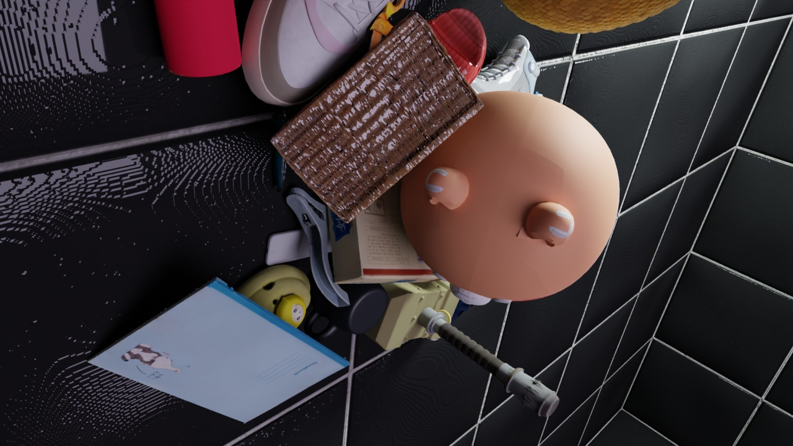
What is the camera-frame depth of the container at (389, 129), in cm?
60.0
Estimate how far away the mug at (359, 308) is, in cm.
80.5
